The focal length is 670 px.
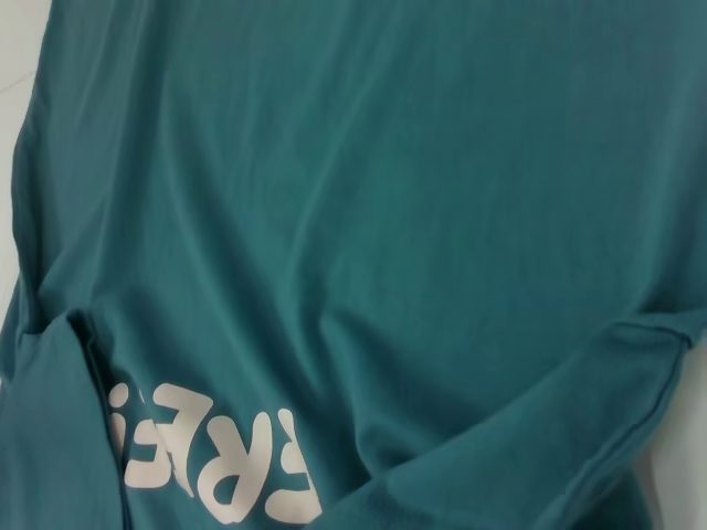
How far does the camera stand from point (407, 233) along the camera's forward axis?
0.886 ft

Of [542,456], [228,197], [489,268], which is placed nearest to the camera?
[542,456]

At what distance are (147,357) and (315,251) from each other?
11.9cm

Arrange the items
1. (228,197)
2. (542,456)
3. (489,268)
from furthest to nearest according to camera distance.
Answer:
(228,197) > (489,268) > (542,456)

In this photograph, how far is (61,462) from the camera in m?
0.381

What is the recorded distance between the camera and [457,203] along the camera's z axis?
25.8cm

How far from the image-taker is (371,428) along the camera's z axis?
0.246 meters

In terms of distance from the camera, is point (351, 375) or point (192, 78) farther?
point (192, 78)

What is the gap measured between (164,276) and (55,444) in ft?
0.384

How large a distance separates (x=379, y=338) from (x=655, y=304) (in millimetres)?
102

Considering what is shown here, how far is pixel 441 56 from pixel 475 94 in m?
0.028

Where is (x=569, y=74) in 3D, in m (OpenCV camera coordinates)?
(0.076, -0.070, 0.243)

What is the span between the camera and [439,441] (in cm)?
23.2

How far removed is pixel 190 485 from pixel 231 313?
0.080 meters

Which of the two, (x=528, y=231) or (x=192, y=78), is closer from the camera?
(x=528, y=231)

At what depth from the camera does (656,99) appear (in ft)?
0.723

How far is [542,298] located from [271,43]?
0.220 meters

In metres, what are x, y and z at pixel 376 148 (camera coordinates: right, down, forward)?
(0.007, -0.053, 0.292)

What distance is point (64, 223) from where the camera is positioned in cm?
45.9

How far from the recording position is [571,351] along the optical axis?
0.215 meters

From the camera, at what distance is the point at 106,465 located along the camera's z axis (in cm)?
35.9

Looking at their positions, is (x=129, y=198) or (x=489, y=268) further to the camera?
(x=129, y=198)

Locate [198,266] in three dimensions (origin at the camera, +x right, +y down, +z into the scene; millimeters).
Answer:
(-84, -1, 347)
